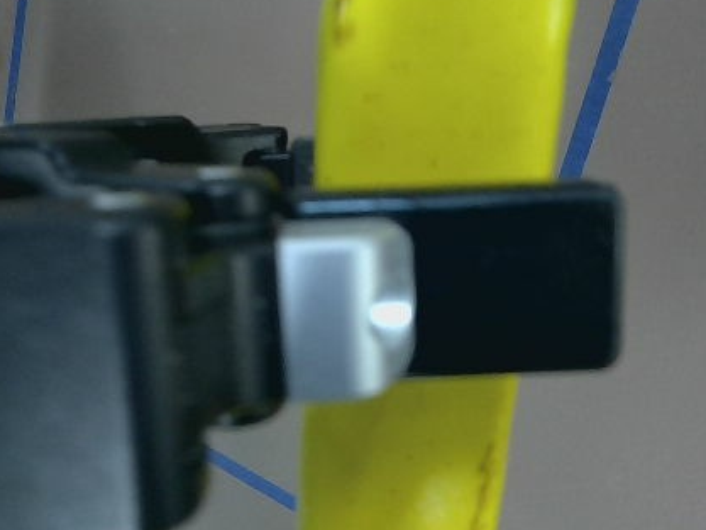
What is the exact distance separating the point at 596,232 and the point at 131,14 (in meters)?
0.460

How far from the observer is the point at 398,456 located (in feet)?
0.399

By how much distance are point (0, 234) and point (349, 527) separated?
7.9 cm

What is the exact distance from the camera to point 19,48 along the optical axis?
541 millimetres

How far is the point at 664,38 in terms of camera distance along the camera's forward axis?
0.345 m

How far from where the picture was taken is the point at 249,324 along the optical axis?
8.6 centimetres

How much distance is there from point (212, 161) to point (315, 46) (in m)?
0.291

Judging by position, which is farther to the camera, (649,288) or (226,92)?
(226,92)

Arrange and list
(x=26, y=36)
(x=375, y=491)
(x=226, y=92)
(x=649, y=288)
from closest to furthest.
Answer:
(x=375, y=491)
(x=649, y=288)
(x=226, y=92)
(x=26, y=36)

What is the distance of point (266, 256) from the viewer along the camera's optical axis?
0.282 feet

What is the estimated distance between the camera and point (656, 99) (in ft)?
1.154

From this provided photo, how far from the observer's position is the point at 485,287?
9.1cm

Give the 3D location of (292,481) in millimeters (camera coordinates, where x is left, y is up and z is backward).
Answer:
(38, -133, -490)

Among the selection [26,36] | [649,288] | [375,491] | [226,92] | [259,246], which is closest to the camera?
[259,246]

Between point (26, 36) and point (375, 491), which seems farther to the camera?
point (26, 36)

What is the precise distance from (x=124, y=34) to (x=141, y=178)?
0.439m

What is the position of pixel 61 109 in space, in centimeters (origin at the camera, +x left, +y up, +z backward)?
(20.3, 10.8, -53.1)

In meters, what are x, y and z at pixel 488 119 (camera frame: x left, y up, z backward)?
(-0.017, 0.018, -0.099)

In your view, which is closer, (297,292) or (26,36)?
(297,292)

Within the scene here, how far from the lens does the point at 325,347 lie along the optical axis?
8.8 centimetres

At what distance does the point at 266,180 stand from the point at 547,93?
0.124 ft

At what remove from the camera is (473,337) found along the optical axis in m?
0.092

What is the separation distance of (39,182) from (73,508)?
4.9 cm
